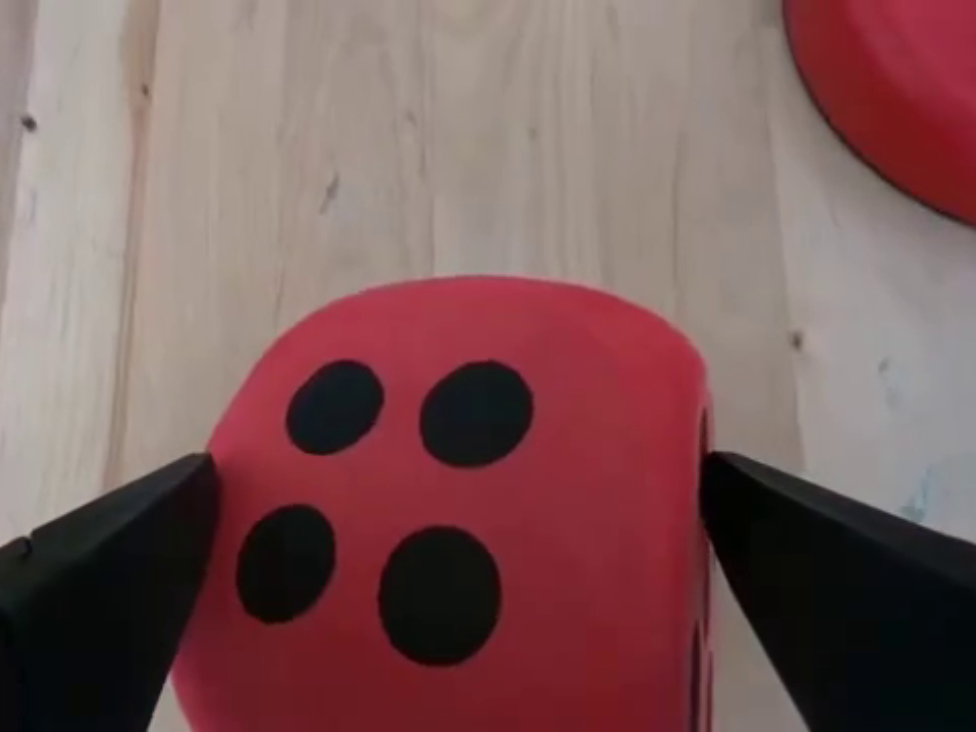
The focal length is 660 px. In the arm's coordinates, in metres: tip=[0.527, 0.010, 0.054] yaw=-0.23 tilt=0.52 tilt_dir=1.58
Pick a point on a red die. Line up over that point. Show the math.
Red die: pixel (456, 582)
Going straight down, the gripper lands at: (464, 482)
Offset right in the image ≈ 0.000 m
Offset up in the image ≈ -0.012 m
Image right, in the arm's axes = (cos(yaw), sin(yaw)) = (cos(-0.23), sin(-0.23)) = (0.974, -0.228)
Image up, in the arm's axes = (-sin(yaw), cos(yaw)) = (0.228, 0.974)
Move = offset right × image right + offset up × image up = 0.000 × (0.974, -0.228) + (-0.012) × (0.228, 0.974) = (-0.003, -0.012) m
Target = tip + move = (0.527, 0.010) + (-0.003, -0.012) = (0.524, -0.002) m
Distance to move = √((-0.003)² + (-0.012)²) = 0.012 m
Lined up before the move (within 0.02 m)? 0.012 < 0.02, so yes
